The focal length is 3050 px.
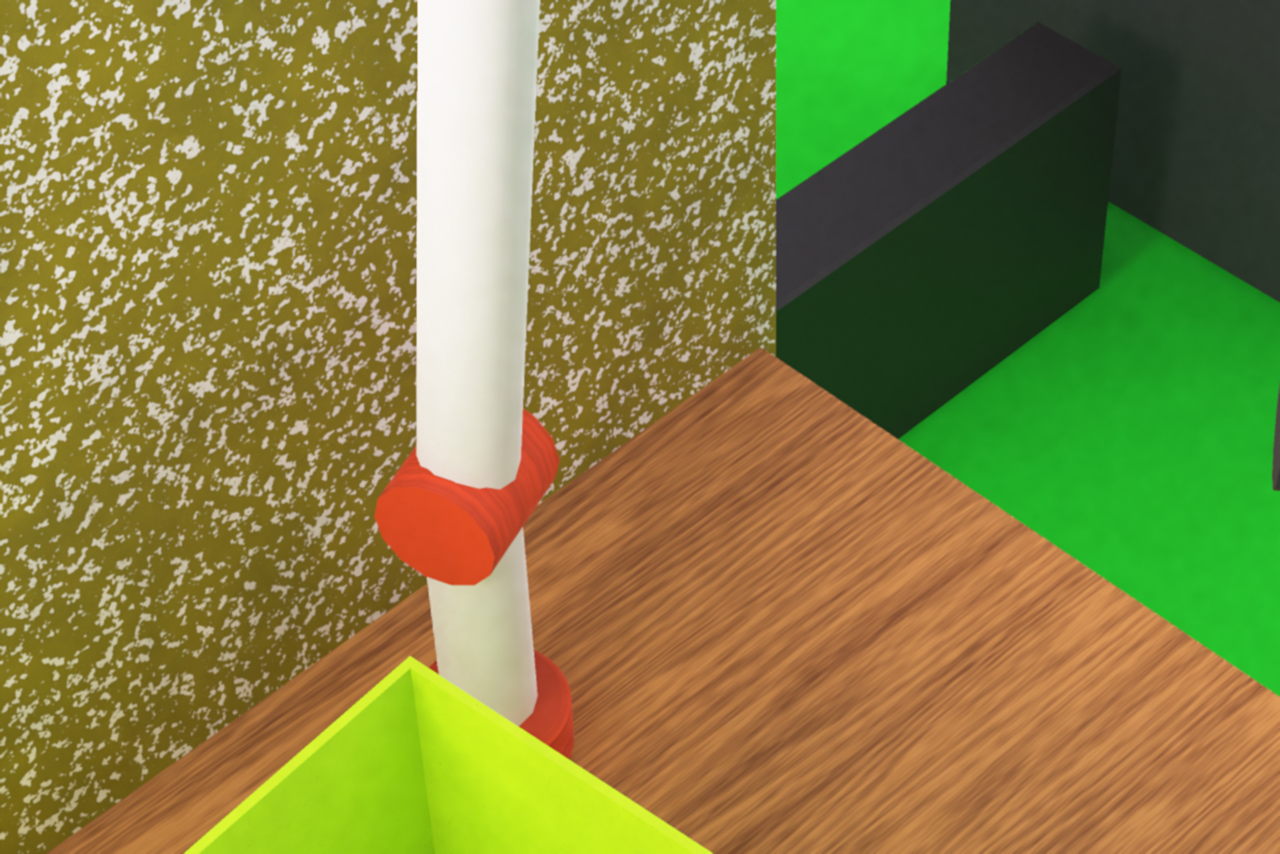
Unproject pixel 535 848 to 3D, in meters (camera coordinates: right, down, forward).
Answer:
(-0.043, 0.173, 1.253)

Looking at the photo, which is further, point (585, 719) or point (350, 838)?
point (585, 719)

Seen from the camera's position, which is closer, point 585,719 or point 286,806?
point 286,806

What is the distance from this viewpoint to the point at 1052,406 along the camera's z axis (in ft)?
8.651

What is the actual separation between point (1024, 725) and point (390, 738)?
330mm

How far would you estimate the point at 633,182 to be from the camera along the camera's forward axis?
1.447m

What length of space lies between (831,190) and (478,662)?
1.168 meters

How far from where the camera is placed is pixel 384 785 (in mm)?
1261

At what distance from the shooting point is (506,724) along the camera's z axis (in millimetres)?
1212

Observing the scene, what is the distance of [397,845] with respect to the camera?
1.293 m

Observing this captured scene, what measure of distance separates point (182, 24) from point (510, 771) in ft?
1.060

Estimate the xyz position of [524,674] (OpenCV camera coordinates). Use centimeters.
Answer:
(-5.2, 11.1, 136.7)

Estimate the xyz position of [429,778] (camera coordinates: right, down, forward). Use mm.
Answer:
(-88, 148, 1282)

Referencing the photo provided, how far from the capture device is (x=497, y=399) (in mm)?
1231

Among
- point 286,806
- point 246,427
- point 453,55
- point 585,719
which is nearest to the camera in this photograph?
point 453,55

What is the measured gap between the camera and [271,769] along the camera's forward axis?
1416 mm

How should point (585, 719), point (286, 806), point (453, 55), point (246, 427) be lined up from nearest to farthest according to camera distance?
point (453, 55)
point (286, 806)
point (246, 427)
point (585, 719)

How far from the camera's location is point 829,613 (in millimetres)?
1473

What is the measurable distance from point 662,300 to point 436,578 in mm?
270

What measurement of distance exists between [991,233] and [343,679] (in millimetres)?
1206

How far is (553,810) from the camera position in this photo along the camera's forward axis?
1.222 m

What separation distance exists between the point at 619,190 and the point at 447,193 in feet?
0.997
